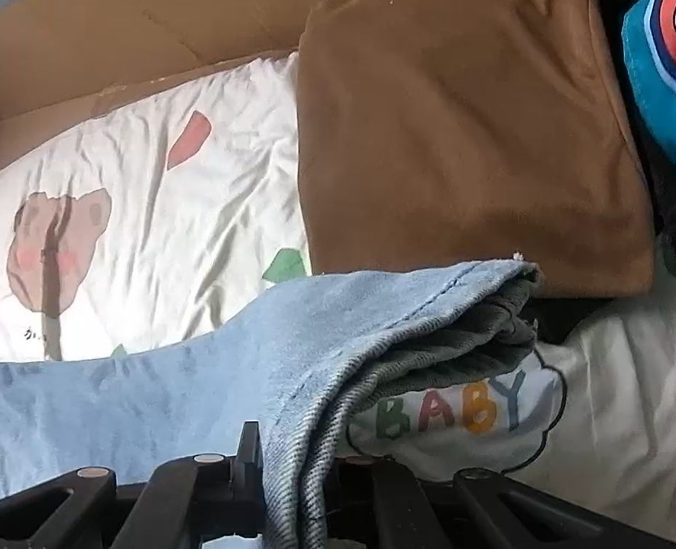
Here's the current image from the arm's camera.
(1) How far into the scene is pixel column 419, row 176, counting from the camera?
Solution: roughly 40.6 cm
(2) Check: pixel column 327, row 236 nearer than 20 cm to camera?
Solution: nope
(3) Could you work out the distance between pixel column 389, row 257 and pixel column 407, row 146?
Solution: roughly 8.8 cm
